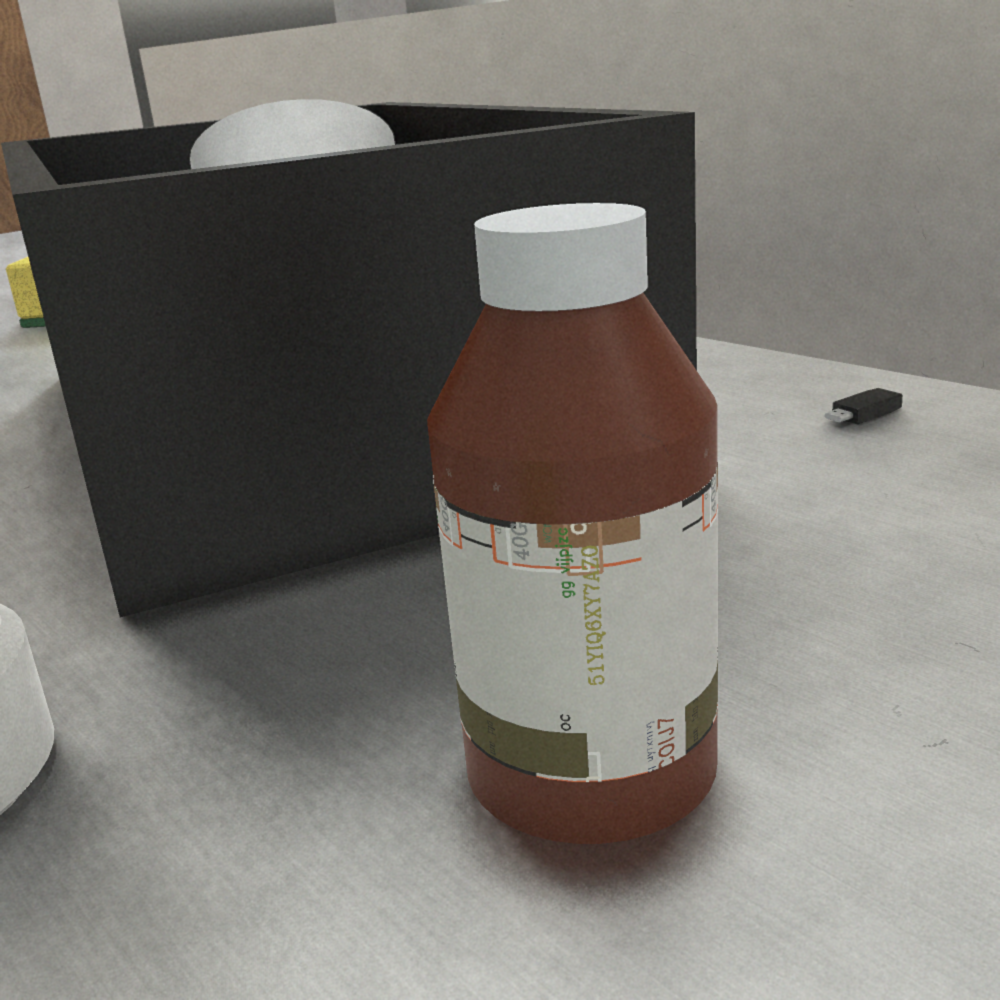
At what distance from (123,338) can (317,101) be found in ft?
0.563

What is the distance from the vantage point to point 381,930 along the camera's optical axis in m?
0.191

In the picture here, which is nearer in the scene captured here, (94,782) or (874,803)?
(874,803)

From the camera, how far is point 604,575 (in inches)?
7.24

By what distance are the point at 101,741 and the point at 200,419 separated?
0.094 m

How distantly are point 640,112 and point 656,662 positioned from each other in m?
0.222

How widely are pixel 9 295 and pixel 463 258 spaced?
0.611 metres

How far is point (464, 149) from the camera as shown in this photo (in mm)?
306

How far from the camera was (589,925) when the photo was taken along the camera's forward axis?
0.617ft

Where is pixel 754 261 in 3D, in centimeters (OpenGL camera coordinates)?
(16.0, 15.0, -66.8)

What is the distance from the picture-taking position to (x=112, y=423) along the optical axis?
0.954 feet

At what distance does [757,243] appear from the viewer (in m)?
0.662

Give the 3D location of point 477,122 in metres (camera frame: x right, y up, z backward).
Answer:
(-0.010, 0.163, -0.457)

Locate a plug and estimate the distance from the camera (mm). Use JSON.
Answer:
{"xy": [865, 406], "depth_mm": 405}

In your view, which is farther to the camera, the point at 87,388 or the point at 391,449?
the point at 391,449

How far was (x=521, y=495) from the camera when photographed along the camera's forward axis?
18.0 cm

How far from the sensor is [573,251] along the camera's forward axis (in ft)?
0.571

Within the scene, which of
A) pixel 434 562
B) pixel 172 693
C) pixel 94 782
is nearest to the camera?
pixel 94 782
